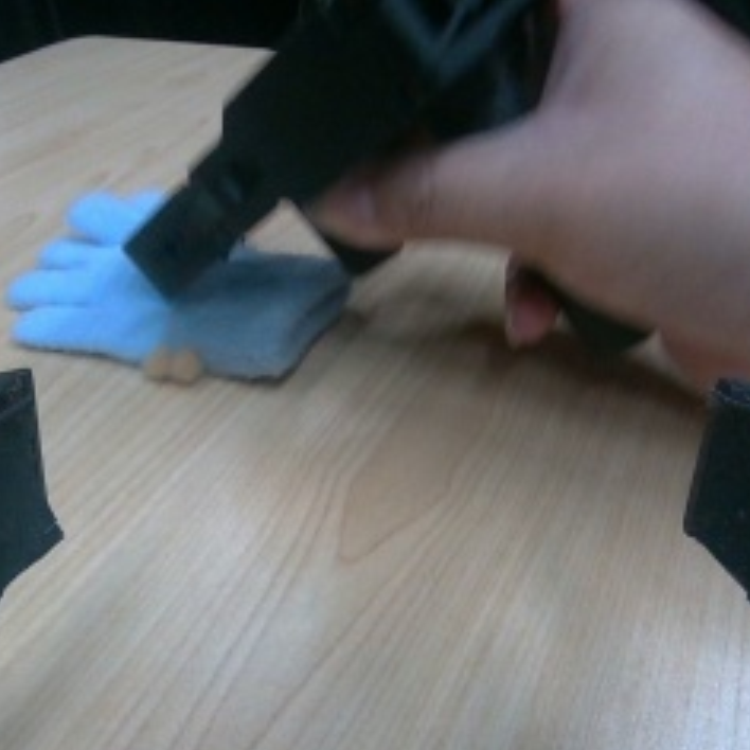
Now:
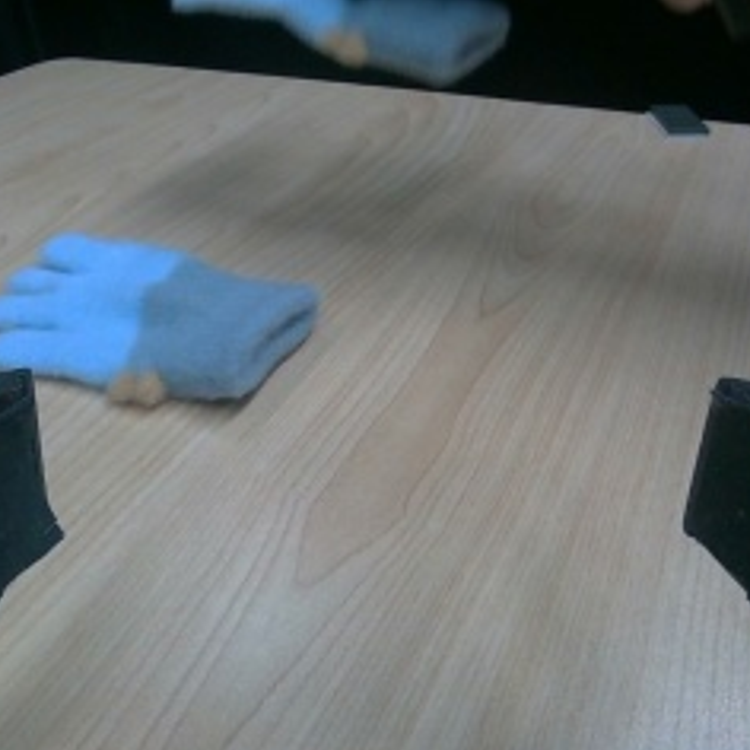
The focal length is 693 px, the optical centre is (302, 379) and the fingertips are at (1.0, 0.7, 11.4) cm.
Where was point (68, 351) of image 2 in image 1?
[102, 327]
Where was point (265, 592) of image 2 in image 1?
[308, 567]
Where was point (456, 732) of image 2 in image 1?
[507, 710]
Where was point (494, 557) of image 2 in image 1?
[541, 534]
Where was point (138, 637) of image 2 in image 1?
[180, 612]
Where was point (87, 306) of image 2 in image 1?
[118, 283]
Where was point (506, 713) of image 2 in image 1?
[558, 692]
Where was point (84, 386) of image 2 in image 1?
[119, 361]
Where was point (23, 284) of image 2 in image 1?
[54, 261]
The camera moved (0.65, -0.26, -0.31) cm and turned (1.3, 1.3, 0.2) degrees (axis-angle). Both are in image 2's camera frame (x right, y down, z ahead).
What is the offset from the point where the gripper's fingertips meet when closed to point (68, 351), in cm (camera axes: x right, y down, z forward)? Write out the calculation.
Same point in image 1: (102, 327)
Lens distortion: small
Without the rotation = (102, 327) rotated by (-1.3, -1.3, -0.2) degrees = (85, 343)
Parallax in x = 85 − 68 = 17 px
Pixels from centre = 85 − 302 = -217 px
Depth = (focal length × move right − pixels from centre × move ahead) / parallax = (693 × 0.65 − (-217) × (-0.31)) / 17 = (450.45 − 67.27) / 17 = 383.18 / 17 = 22.5 cm
Right of the camera = (x − centre x) × depth / focal length = (68 − 302) × 22.5 / 693 = -7.6 cm
Down from the camera = (y − centre y) × depth / focal length = (351 − 379) × 22.5 / 693 = -0.9 cm
From the fingertips = (right, down, depth) − fingertips = (-7.6, -0.9, 22.5) − (1.0, 0.7, 11.4) = (-8.6, -1.6, 11.1) cm
If I closed now, would that point be between the fingertips? no
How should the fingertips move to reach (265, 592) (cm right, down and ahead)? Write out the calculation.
Same point in image 1: (308, 567)
Lens distortion: small
Without the rotation = (308, 567) rotated by (-1.3, -1.3, -0.2) degrees = (293, 584)
Parallax in x = 293 − 265 = 28 px
Pixels from centre = 293 − 302 = -9 px
Depth = (focal length × move right − pixels from centre × move ahead) / parallax = (693 × 0.65 − (-9) × (-0.31)) / 28 = (450.45 − 2.79) / 28 = 447.66 / 28 = 16.0 cm
Right of the camera = (x − centre x) × depth / focal length = (265 − 302) × 16.0 / 693 = -0.9 cm
Down from the camera = (y − centre y) × depth / focal length = (592 − 379) × 16.0 / 693 = 4.9 cm
From the fingertips = (right, down, depth) − fingertips = (-0.9, 4.9, 16.0) − (1.0, 0.7, 11.4) = (-1.9, 4.2, 4.6) cm
If I closed now, would that point be between the fingertips? no
